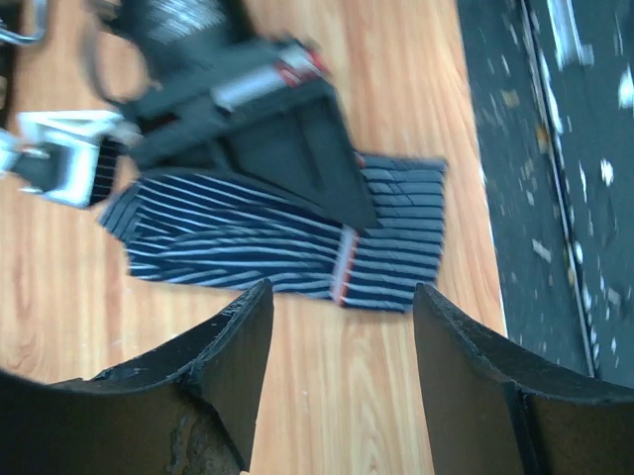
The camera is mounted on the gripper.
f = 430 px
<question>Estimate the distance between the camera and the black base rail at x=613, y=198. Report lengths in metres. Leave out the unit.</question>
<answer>0.204</answer>
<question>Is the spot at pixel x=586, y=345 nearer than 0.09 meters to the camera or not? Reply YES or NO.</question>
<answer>NO</answer>
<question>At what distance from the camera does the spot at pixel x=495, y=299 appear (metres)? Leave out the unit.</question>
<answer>0.220</answer>
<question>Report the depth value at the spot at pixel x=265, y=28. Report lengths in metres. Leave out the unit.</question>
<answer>0.302</answer>
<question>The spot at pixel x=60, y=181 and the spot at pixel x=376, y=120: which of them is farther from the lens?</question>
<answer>spot at pixel x=376, y=120</answer>
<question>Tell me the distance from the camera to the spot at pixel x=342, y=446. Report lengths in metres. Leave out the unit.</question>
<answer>0.242</answer>
